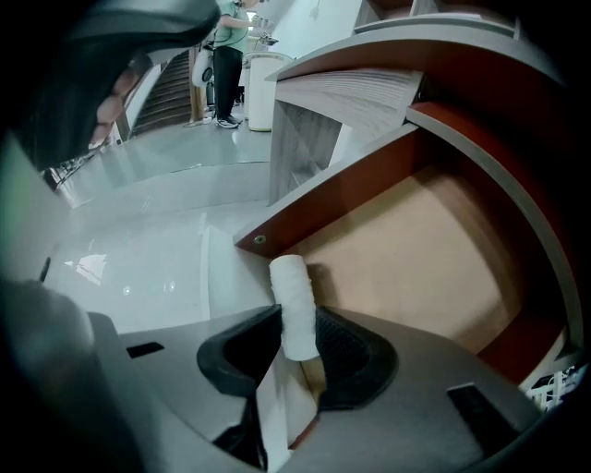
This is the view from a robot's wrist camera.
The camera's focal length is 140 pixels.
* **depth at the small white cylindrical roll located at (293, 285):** 11 cm
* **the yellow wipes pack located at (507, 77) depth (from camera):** Not visible
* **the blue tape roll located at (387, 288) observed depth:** No blue tape roll visible
